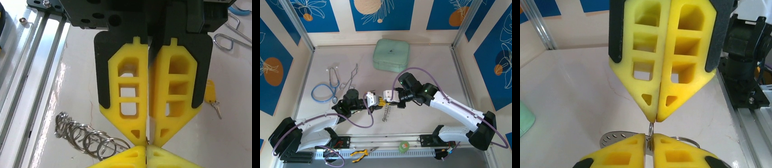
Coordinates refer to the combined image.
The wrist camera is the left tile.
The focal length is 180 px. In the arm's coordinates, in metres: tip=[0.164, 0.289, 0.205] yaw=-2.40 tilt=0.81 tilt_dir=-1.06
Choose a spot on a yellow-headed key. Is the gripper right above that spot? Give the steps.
Yellow-headed key: at (210, 93)
Spot straight below the gripper: (115, 150)
Gap right in the image ~ 0.169 m
Gap up in the image ~ 0.103 m
Image right, in the arm's axes = (cos(yaw), sin(yaw)) = (cos(-2.40), sin(-2.40)) = (-0.737, -0.675)
Image up, in the arm's axes = (-sin(yaw), cos(yaw)) = (0.675, -0.737)
Move = gap right * image right + gap up * image up = 0.169 * (-0.737, -0.675) + 0.103 * (0.675, -0.737) = (-0.055, -0.190) m
Target = tip + move = (0.164, 0.289) + (-0.055, -0.190) = (0.109, 0.099) m
Length of the move = sqrt((-0.055)**2 + (-0.190)**2) = 0.198 m
Lined up (within 0.02 m)? 0.198 >= 0.02, so no
